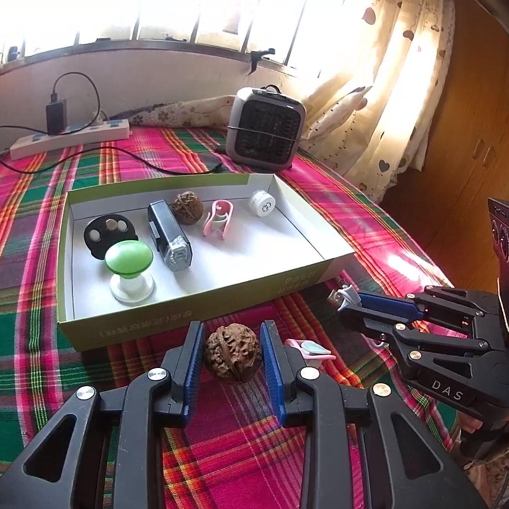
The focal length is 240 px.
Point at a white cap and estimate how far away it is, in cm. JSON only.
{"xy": [262, 203], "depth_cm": 25.4}
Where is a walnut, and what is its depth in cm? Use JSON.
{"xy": [233, 357], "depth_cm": 10.0}
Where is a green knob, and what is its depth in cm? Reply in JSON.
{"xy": [129, 261], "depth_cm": 14.5}
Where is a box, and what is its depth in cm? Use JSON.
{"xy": [193, 309], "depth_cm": 14.6}
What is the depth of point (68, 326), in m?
0.104
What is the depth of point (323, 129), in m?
0.520
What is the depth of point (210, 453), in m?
0.105
